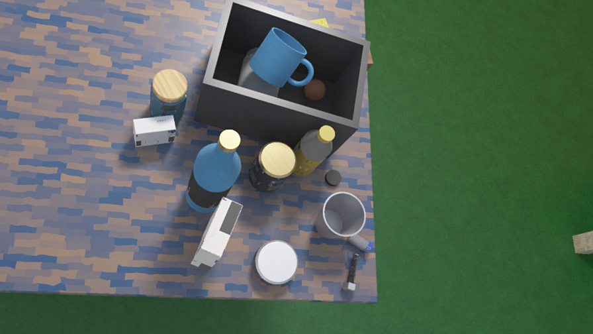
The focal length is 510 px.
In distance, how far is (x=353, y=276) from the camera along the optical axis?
3.404ft

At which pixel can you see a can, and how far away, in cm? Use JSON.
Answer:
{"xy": [275, 262], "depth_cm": 98.4}

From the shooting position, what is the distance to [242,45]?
1.11 m

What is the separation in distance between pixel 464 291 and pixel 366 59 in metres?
1.43

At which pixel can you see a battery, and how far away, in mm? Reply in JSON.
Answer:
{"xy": [361, 242], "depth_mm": 1059}

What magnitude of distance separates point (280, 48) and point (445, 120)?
1598 mm

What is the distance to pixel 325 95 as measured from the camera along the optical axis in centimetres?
117.4

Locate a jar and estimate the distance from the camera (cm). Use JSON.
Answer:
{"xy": [168, 94], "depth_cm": 94.7}

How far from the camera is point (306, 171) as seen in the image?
105.4 centimetres

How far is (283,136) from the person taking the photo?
106.2cm

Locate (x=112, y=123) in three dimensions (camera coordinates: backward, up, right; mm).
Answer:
(-1016, 86, -363)

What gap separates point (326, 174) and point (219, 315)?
0.94 metres

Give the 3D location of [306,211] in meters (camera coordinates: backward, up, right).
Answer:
(-1.074, -0.092, 0.021)

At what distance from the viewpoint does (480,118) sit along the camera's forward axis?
2440 millimetres

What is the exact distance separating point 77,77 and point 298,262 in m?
0.57

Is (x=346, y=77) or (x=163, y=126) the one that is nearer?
(x=163, y=126)

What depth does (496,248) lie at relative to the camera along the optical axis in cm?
223.8

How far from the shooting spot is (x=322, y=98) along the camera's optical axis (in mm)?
1169

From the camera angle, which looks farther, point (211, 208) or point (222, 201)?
point (211, 208)

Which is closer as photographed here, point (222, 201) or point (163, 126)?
point (222, 201)

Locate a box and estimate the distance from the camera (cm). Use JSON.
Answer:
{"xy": [153, 130], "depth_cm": 96.4}
